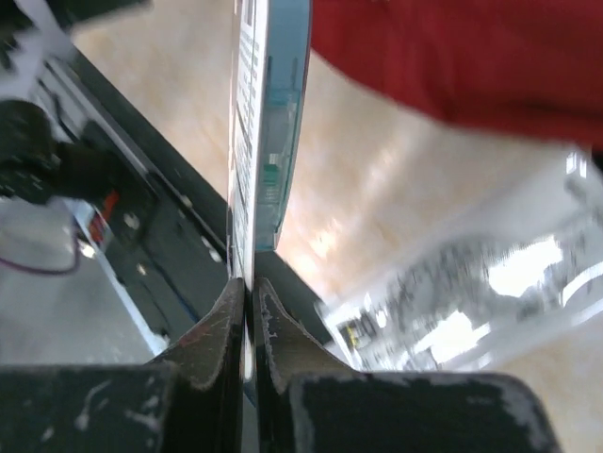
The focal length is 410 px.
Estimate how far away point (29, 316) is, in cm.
57.9
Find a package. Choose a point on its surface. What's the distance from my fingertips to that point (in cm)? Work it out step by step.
Where the fingertips would meet: pixel (251, 285), depth ≈ 14.9 cm
Package: pixel (543, 257), depth ≈ 21.1 cm
Ahead = object depth − fingertip depth = 21.1 − 14.9 = 6.2 cm
Right of the fingertips ≈ 15.1 cm
Down from the fingertips ≈ -0.6 cm
Total distance = √(ahead² + right² + down²) = √(6.2² + 15.1² + (-0.6)²) = 16.3 cm
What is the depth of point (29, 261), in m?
0.60
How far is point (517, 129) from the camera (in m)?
0.21
